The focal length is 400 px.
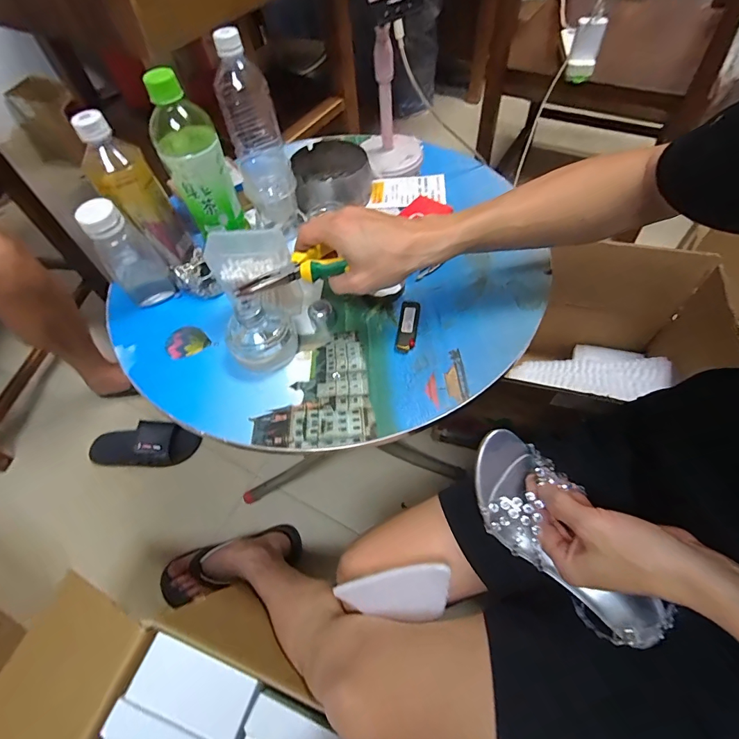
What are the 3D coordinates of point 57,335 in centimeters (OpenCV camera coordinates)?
(-58.0, -6.4, 73.9)

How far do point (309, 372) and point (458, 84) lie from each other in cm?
190.6

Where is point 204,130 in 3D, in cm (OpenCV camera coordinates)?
(-18.8, -27.3, 45.5)

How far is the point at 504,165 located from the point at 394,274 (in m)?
1.32

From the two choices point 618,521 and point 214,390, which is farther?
point 214,390

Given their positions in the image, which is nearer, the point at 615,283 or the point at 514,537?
the point at 514,537

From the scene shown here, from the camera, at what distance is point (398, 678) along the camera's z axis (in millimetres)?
356

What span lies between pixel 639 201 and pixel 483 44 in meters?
1.77

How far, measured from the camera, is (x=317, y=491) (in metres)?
0.87

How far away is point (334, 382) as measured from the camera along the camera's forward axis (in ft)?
1.42

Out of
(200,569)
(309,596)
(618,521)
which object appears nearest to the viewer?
(618,521)

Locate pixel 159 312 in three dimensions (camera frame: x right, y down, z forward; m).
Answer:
(-0.268, -0.073, 0.509)

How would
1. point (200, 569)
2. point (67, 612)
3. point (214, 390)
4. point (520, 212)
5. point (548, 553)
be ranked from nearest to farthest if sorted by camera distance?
point (548, 553), point (520, 212), point (214, 390), point (67, 612), point (200, 569)

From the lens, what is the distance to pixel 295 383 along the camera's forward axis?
1.426 ft

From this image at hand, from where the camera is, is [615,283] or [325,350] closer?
[325,350]

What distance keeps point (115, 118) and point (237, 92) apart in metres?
0.84

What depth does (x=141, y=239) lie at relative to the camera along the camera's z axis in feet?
1.63

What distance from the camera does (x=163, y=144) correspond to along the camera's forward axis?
0.44 meters

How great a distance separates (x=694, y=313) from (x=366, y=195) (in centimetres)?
70.0

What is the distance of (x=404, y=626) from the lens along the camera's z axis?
0.40 m

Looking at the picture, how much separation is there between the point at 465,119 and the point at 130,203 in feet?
5.44

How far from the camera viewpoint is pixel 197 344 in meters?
0.47

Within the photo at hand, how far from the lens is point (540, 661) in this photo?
0.40m
